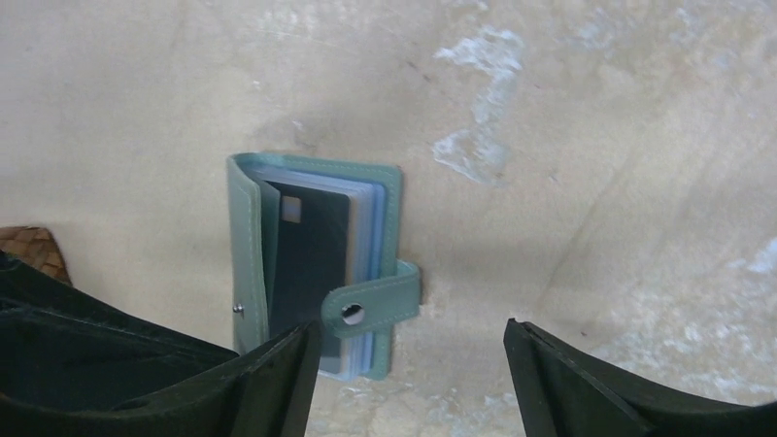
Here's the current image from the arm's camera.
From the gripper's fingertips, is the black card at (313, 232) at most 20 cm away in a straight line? Yes
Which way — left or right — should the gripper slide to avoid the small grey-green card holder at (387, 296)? Right
